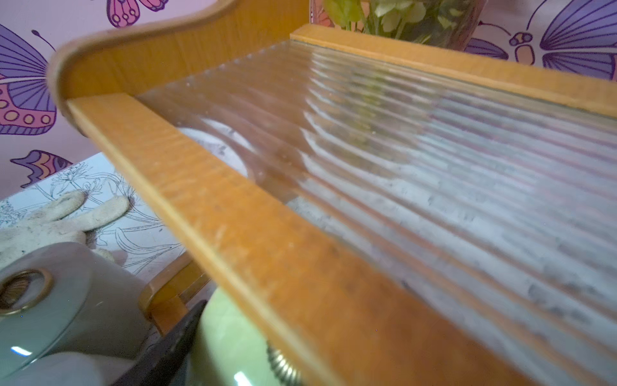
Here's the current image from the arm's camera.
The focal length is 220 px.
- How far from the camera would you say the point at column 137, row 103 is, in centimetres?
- 9 cm
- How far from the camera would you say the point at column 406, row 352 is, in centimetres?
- 6 cm
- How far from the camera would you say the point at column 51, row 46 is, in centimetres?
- 31 cm
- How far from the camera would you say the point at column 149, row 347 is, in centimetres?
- 18 cm
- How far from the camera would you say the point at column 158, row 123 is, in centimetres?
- 8 cm
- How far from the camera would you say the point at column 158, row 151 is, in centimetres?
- 7 cm
